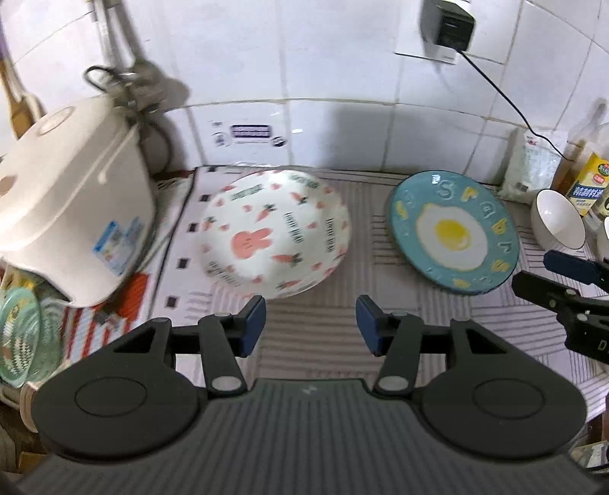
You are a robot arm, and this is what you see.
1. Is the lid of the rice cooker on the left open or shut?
The rice cooker's lid is shut.
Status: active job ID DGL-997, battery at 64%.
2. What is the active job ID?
DGL-997
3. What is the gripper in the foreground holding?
It isn't holding anything; its black fingers are empty.
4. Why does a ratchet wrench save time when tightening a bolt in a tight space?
It turns the bolt in one direction and swings back freely, so you don't have to lift it off and refit it after each stroke.
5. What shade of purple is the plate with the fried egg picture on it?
It's blue-green, not purple.
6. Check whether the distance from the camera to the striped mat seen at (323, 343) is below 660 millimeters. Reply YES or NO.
YES.
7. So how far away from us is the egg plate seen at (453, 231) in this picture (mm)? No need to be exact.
355
